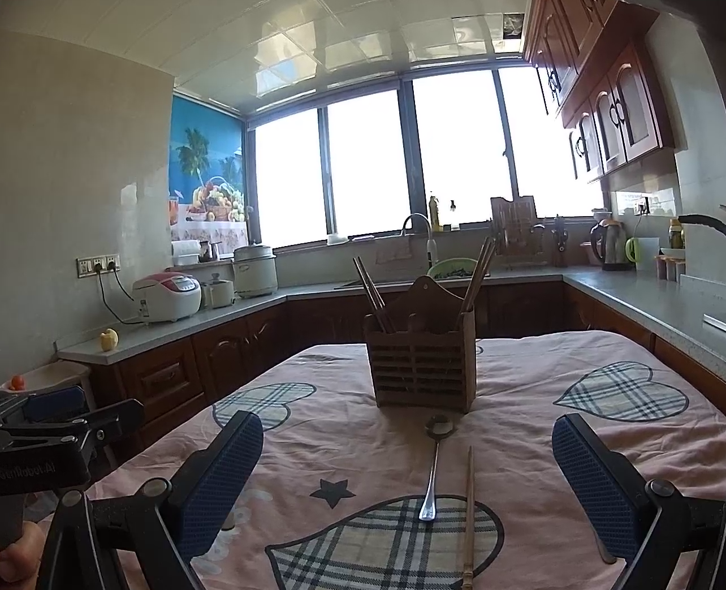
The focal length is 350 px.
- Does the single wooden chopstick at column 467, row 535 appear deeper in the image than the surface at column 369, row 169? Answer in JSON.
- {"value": false}
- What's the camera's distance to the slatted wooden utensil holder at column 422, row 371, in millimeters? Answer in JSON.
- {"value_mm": 442}
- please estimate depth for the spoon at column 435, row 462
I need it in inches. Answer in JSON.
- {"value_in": 12.7}
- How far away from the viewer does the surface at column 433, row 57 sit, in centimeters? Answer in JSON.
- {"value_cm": 188.7}
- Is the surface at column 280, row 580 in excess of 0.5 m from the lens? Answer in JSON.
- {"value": false}
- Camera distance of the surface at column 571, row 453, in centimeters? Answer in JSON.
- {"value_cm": 7.8}
